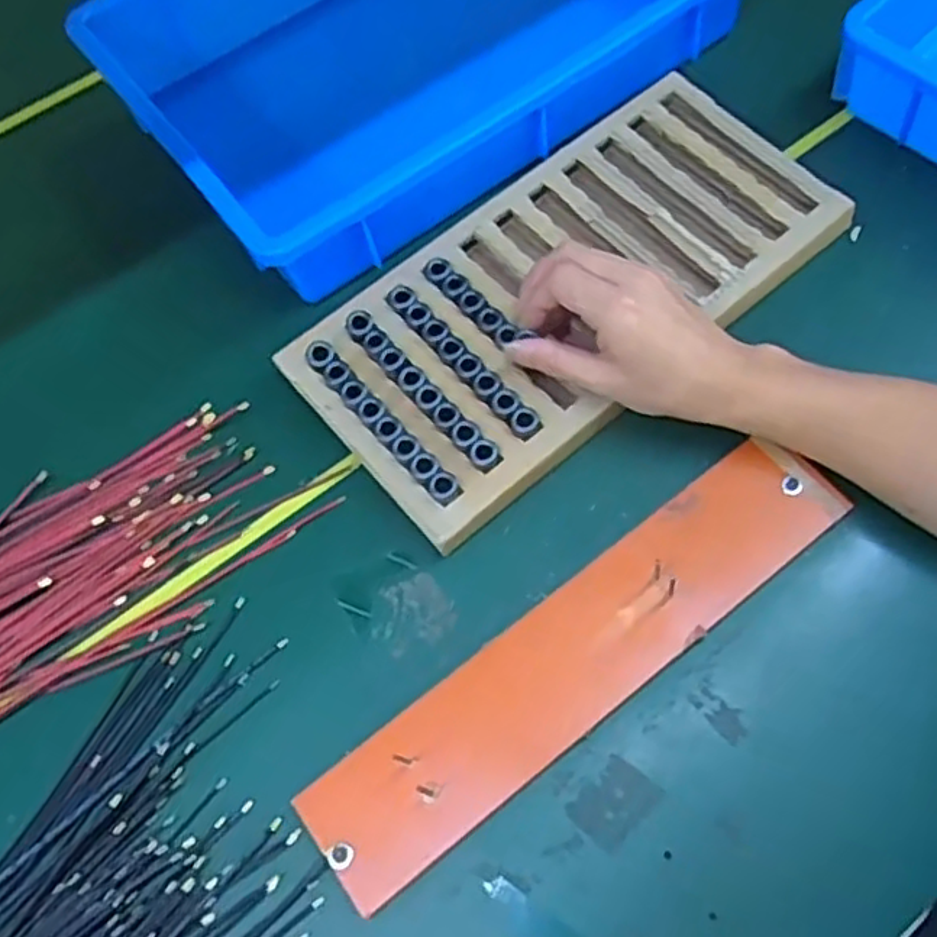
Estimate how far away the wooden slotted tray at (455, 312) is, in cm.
55.3
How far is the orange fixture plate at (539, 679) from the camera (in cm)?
48.1
